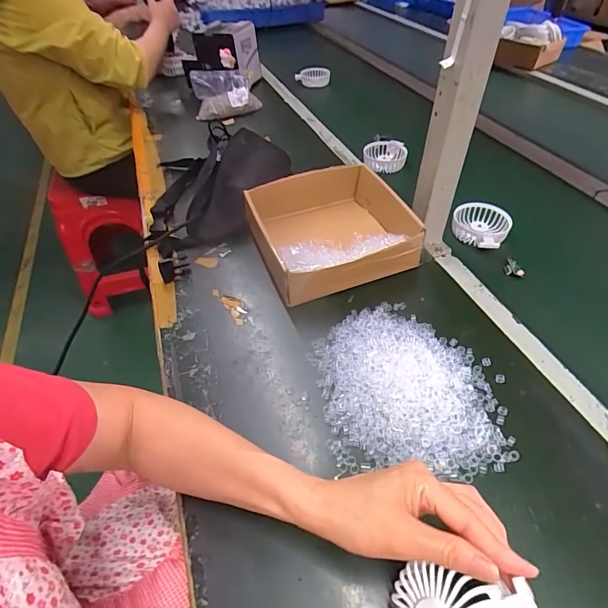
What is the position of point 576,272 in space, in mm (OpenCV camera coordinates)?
(467, -55, 662)

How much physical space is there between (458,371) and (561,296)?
0.398 metres

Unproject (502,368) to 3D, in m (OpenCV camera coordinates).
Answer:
(0.223, 0.072, 0.437)

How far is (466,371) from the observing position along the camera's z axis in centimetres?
42.7

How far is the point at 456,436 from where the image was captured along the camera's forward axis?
14.81 inches

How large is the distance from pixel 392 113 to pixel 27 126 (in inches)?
39.95

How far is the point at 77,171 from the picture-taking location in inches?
44.22

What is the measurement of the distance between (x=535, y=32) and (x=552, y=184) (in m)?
0.788

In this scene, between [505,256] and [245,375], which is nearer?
[245,375]

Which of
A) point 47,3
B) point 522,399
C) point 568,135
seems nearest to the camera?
point 522,399

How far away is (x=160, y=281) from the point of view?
57.1 cm

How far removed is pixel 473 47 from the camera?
418mm

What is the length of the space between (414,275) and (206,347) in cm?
30.0

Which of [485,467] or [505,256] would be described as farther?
[505,256]

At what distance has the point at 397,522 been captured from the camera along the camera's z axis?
0.863 ft

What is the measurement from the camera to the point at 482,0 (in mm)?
384

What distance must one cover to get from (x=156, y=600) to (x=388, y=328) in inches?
13.54

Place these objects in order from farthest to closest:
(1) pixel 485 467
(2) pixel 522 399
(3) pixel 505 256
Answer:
1. (3) pixel 505 256
2. (2) pixel 522 399
3. (1) pixel 485 467

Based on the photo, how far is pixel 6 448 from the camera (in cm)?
23.2

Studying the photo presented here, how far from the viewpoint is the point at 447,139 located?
1.640 feet

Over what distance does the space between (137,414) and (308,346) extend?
0.206m

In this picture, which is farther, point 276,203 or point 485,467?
point 276,203

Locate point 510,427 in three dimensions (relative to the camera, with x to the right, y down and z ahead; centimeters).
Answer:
(20.7, 12.4, 39.2)
